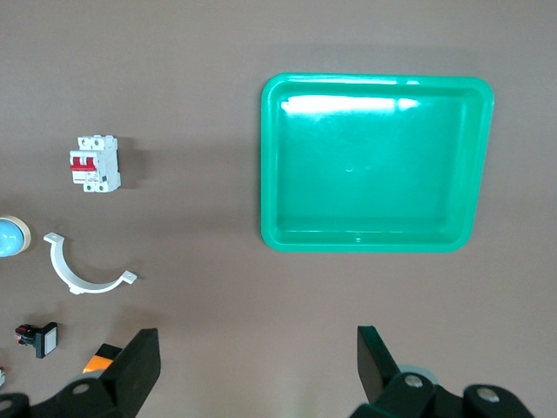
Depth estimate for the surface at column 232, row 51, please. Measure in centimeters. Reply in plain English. The z-distance from the camera to the surface at column 232, row 51 is 47.6 centimeters.
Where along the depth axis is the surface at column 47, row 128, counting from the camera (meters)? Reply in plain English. Relative to the camera, the surface at column 47, row 128 sits at a depth of 0.498 meters.
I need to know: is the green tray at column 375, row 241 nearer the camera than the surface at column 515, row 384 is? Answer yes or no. yes
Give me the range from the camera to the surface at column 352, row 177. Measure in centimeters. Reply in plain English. Seen from the camera, the surface at column 352, row 177 lies at a depth of 52.8 centimeters.
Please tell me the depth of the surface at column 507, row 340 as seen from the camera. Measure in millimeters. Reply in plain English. Looking through the camera, the surface at column 507, row 340 is about 615 millimeters away.
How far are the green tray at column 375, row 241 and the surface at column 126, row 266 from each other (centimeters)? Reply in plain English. The straight-line distance between the green tray at column 375, row 241 and the surface at column 126, row 266 is 41.1 centimeters.
